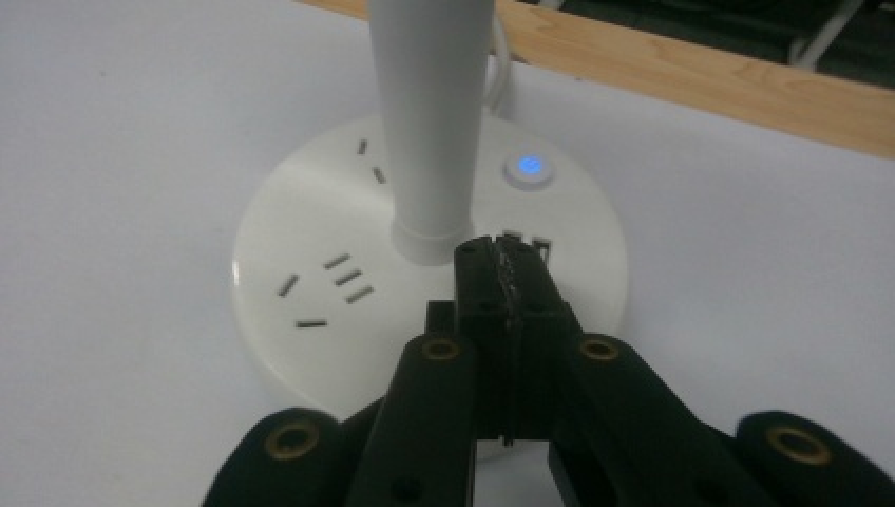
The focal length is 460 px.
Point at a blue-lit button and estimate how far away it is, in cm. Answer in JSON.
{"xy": [526, 165], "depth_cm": 15.0}
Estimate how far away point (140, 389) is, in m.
0.14
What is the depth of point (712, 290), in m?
0.17
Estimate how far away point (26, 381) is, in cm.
13.5
